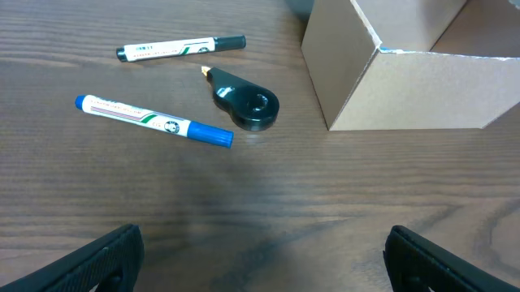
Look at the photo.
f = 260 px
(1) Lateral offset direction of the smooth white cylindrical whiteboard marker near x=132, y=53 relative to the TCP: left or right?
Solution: left
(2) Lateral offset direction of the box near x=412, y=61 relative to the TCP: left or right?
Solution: right
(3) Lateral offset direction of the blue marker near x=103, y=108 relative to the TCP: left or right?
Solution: left
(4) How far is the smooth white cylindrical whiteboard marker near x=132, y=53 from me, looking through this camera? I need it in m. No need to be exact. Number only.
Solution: 0.27
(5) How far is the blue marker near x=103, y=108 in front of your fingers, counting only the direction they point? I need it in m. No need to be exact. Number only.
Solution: 0.15
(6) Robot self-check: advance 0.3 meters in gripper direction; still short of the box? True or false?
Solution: false
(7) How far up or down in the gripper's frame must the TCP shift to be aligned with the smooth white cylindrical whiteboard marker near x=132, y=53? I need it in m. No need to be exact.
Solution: up by 0.04
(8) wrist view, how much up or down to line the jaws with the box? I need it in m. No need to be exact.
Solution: up by 0.04
